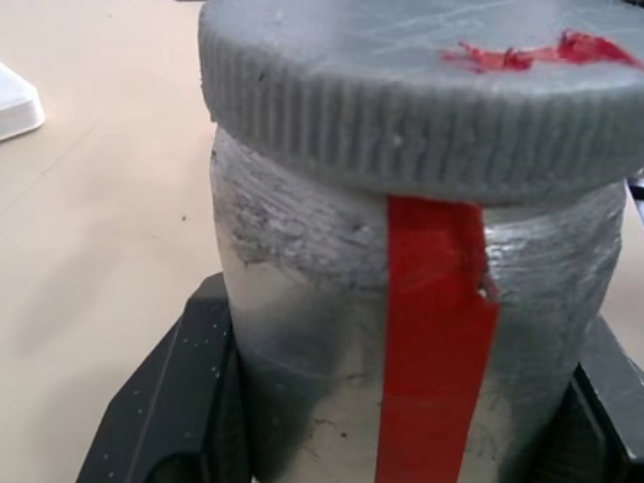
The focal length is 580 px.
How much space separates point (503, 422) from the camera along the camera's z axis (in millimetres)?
61

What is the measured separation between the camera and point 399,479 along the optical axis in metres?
0.06

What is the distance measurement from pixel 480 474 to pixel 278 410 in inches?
0.97

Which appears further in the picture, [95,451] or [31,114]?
[31,114]

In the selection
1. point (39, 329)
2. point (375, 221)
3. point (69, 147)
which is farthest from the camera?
point (69, 147)

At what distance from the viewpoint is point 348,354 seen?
0.06 meters

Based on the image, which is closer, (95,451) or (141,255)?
(95,451)

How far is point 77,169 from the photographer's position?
38.1cm

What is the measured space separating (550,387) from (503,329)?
1.2 cm

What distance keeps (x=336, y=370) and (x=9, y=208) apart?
1.133ft

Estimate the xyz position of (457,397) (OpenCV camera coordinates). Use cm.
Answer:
(1.4, 1.6, 5.8)

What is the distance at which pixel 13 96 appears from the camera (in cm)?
40.2

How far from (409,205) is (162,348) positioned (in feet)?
0.12

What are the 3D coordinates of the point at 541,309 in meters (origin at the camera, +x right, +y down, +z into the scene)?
(0.022, 0.007, 0.056)

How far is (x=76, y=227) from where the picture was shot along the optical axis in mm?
335

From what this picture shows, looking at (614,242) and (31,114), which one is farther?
(31,114)

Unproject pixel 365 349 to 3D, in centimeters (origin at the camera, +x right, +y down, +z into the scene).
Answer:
(0.4, 1.1, 5.6)

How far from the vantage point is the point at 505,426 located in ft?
0.20

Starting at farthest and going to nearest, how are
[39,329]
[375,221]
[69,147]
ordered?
[69,147] → [39,329] → [375,221]

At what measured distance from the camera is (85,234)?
12.97 inches

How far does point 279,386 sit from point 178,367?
12mm

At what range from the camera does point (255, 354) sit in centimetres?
6.5
